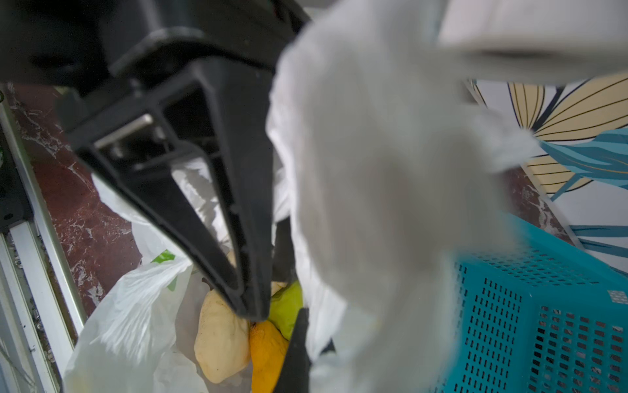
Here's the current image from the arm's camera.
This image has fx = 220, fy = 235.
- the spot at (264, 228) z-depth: 6.9 centimetres.
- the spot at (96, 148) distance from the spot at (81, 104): 1.2 centimetres.
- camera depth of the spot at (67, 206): 31.1 centimetres.
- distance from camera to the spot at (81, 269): 29.9 centimetres.
